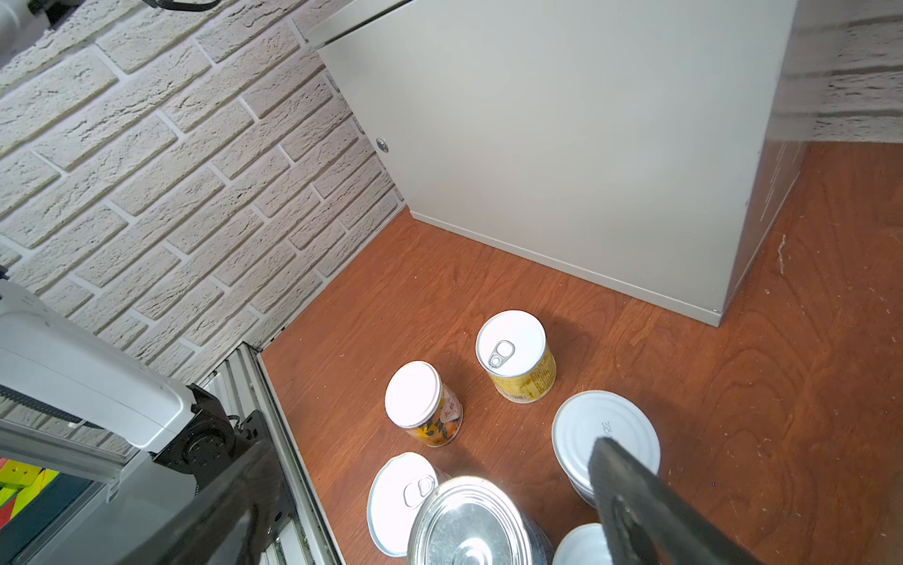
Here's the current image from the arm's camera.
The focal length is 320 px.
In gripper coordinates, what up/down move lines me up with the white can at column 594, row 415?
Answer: Down by 12.7 cm.
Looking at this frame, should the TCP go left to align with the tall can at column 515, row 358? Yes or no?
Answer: No.
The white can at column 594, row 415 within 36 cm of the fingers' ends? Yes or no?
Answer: Yes.
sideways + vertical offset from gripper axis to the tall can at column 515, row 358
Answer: Right by 8.8 cm and down by 12.9 cm.
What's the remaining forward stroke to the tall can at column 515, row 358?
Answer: 19.2 cm.
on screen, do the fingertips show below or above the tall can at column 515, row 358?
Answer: Below.
